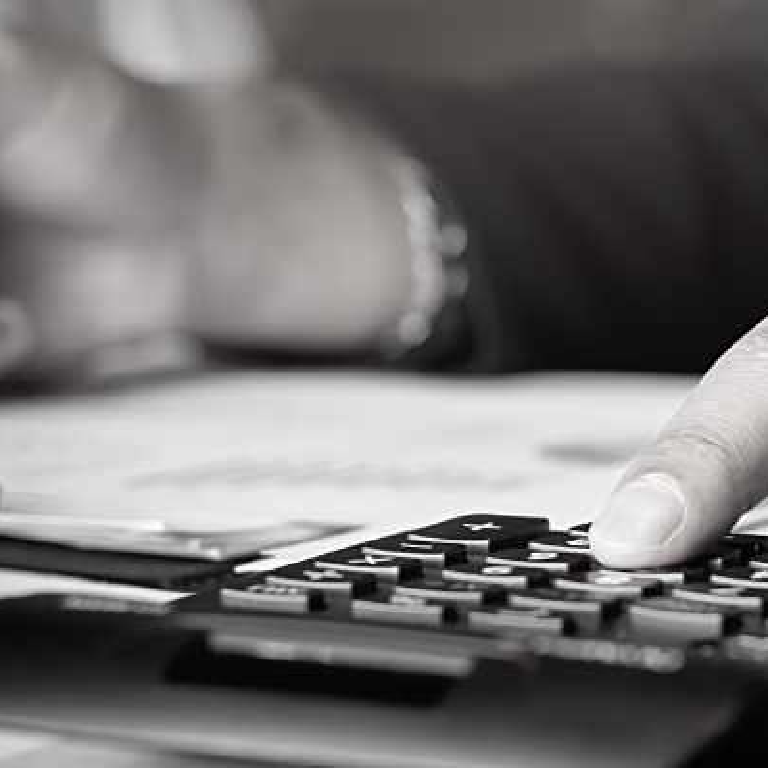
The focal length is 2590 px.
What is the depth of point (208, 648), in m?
0.32
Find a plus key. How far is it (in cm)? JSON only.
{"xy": [484, 530], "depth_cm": 37.9}
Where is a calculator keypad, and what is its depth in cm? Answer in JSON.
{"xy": [624, 605], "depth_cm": 33.1}
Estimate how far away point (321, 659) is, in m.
0.31
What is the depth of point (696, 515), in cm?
36.0
